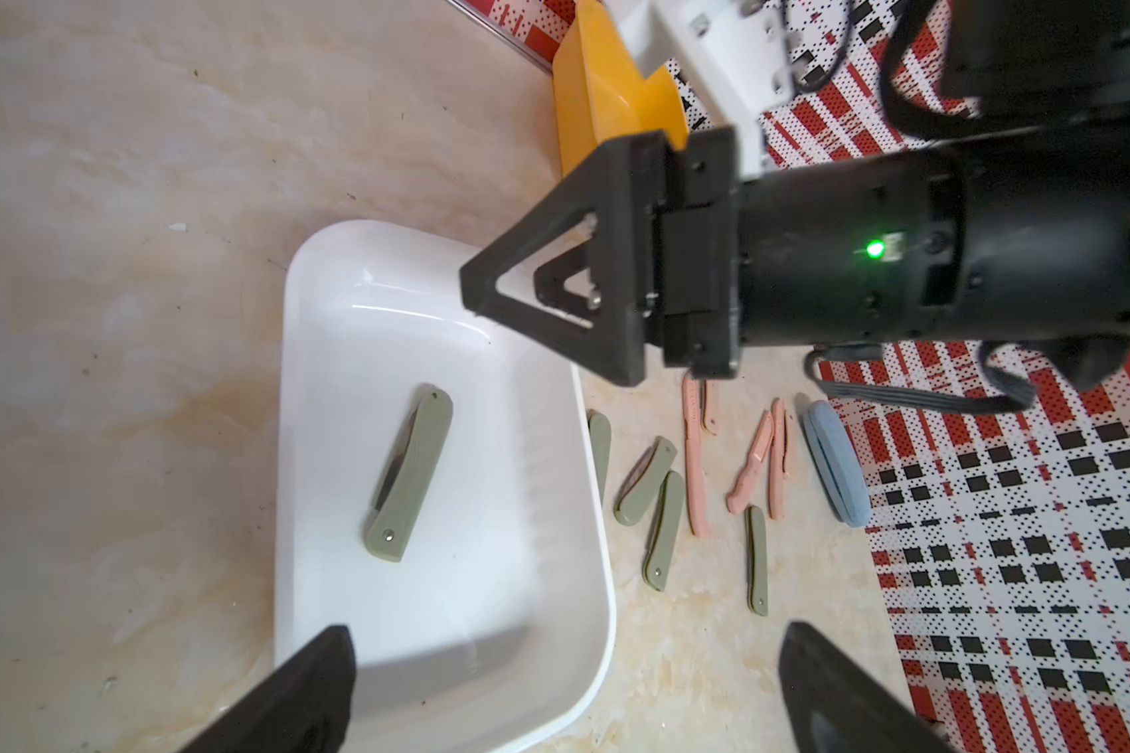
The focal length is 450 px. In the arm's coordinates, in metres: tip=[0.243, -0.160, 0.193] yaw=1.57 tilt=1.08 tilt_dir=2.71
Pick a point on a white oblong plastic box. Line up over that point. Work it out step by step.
White oblong plastic box: at (481, 623)
Spot straight below the gripper: (340, 638)
Gap right in the picture ~ 0.078 m
Gap up in the picture ~ 0.007 m
Picture right, in the arm's axes = (cos(yaw), sin(yaw)) = (cos(1.57), sin(1.57)) = (0.001, 1.000)
Picture up, in the arm's axes = (-sin(yaw), cos(yaw)) = (-1.000, 0.001)
Move = gap right * picture right + gap up * picture up = 0.078 * (0.001, 1.000) + 0.007 * (-1.000, 0.001) = (-0.007, 0.078) m
Target = tip + move = (0.243, -0.160) + (-0.007, 0.078) = (0.236, -0.082) m
Length of the move = sqrt((-0.007)**2 + 0.078**2) = 0.078 m
Lined up before the move (within 0.02 m)? 0.078 >= 0.02, so no
